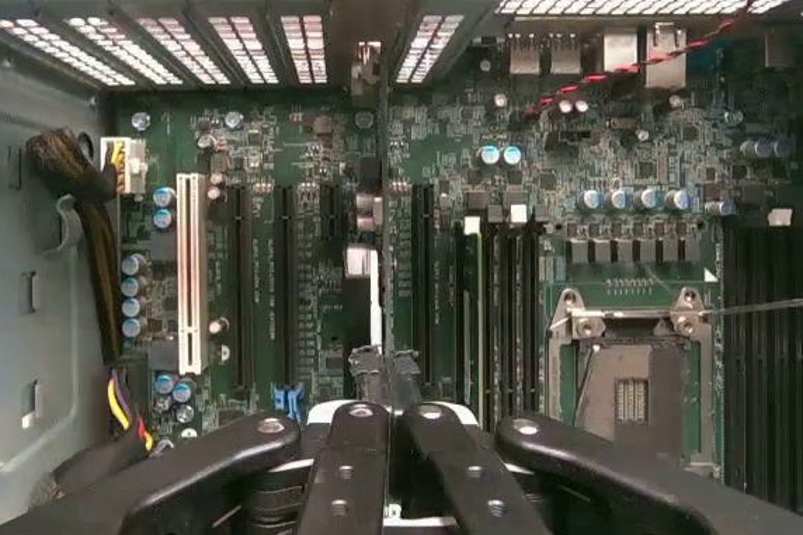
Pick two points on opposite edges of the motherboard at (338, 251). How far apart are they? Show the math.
Physical size: about 27.6 cm
Edges: (121, 248), (723, 258)
Size in pixels = sqrt((723 - 121)^2 + (258 - 248)^2) = 602 px
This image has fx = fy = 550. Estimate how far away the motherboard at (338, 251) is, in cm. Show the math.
Depth = focal length * physical size / size in pixels = 550 * 27.6 / 602 = 25.2 cm
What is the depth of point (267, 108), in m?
0.25
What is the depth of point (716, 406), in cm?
25.2
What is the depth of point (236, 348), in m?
0.25
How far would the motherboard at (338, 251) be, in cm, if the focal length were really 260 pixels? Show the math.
Depth = focal length * physical size / size in pixels = 260 * 27.6 / 602 = 11.9 cm
